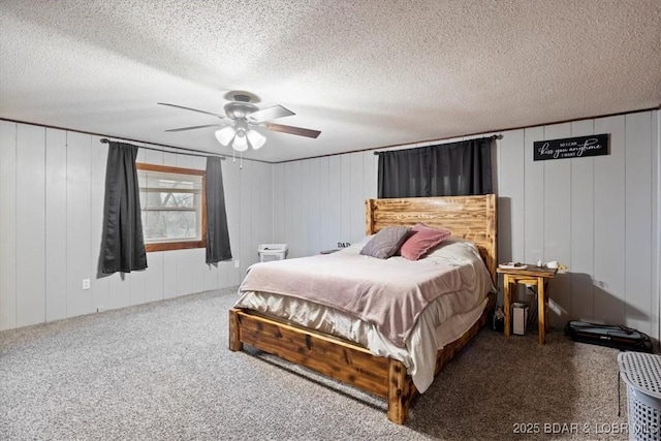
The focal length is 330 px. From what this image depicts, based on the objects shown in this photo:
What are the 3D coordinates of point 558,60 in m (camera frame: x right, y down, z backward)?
(1.46, -1.03, -2.14)

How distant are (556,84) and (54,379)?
435 cm

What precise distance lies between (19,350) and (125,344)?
2.83 ft

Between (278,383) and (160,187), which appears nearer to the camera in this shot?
(278,383)

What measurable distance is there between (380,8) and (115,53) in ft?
5.33

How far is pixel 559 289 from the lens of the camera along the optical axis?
361 centimetres

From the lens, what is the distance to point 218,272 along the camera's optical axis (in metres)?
5.40

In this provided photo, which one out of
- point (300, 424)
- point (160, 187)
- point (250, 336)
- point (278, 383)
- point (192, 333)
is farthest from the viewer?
point (160, 187)

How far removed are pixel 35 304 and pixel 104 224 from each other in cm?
110

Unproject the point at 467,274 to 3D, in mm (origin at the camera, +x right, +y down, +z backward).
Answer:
(1215, 477, -2953)

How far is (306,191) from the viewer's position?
19.0 ft

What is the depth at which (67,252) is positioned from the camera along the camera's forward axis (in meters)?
3.92

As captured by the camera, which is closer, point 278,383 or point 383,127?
point 278,383

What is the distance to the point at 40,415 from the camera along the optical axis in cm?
201

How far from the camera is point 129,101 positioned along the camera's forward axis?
291 centimetres

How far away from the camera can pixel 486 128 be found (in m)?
3.86

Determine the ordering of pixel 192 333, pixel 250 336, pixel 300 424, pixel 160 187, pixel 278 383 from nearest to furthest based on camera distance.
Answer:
1. pixel 300 424
2. pixel 278 383
3. pixel 250 336
4. pixel 192 333
5. pixel 160 187

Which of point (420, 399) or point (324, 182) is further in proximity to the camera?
point (324, 182)

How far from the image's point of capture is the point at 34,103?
2965 millimetres

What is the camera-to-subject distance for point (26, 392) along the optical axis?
2260 mm

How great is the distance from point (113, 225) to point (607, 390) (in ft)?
16.8

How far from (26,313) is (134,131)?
2329 mm

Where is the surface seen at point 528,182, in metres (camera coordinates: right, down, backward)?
(2.25, -0.44, -3.79)
